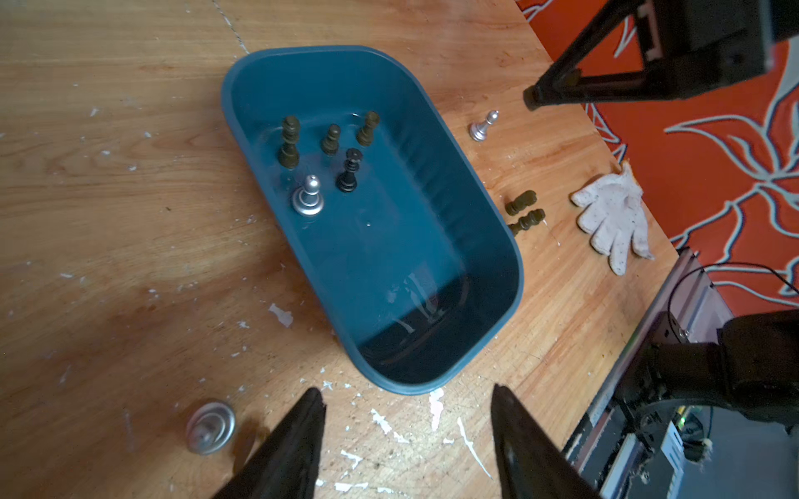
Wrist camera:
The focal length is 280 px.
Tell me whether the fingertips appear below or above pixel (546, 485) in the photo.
Above.
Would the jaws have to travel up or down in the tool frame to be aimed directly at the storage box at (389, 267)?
Down.
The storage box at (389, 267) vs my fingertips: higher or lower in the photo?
Higher.
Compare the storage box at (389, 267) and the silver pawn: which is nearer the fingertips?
The storage box.
